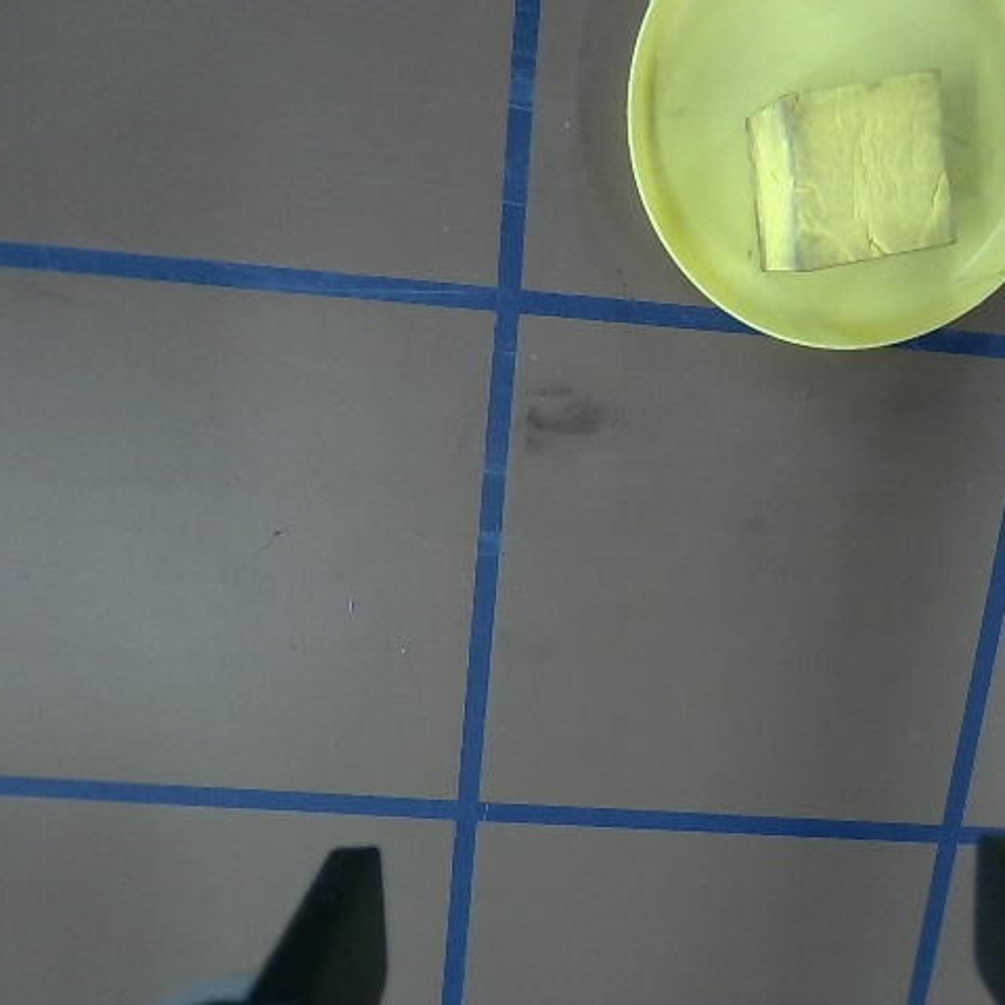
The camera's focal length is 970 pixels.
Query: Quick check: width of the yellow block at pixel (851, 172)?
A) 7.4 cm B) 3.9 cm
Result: A) 7.4 cm
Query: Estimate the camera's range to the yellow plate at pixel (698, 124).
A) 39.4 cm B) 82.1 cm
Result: A) 39.4 cm
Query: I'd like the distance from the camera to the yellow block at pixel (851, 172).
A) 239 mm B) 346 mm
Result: B) 346 mm
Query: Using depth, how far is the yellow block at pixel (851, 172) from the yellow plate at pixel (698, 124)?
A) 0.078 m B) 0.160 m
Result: A) 0.078 m
